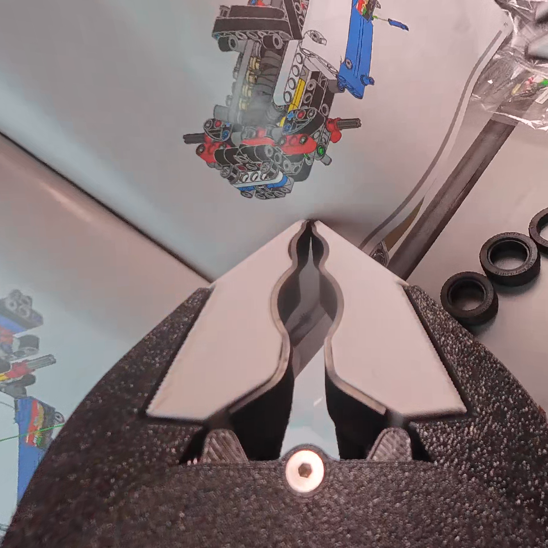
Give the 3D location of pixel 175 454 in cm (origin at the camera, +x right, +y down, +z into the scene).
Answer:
(-1.6, 3.1, 6.2)

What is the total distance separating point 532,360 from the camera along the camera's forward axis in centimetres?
22.7

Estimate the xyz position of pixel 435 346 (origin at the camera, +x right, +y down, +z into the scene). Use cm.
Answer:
(3.9, 1.7, 7.5)

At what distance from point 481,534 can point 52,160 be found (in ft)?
0.493

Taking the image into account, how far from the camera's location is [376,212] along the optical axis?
14.9 cm

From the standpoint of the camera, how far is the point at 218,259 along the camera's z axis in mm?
139

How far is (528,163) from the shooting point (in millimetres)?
287

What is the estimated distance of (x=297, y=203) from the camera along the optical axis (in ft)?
0.464

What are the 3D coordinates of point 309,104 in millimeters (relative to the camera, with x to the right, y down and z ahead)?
(16, -72, 135)

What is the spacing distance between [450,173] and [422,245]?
0.092m

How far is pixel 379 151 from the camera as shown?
0.144 metres

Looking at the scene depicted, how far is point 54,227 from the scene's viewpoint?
0.402 feet

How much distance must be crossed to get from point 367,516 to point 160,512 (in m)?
0.029

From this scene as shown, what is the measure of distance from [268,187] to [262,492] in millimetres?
111

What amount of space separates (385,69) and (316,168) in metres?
0.057

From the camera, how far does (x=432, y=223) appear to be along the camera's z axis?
0.331m

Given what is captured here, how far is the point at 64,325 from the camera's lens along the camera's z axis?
12.4 cm
